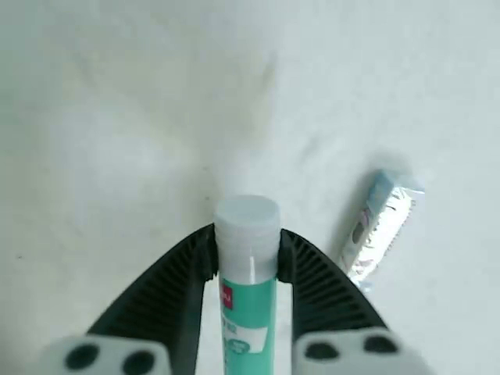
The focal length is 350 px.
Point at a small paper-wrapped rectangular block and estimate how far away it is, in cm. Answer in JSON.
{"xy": [379, 230], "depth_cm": 16.1}
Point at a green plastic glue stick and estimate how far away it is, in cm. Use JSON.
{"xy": [248, 293], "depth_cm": 12.4}
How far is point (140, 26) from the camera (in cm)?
13.8
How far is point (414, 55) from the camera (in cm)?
14.0
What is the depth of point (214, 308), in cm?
19.9
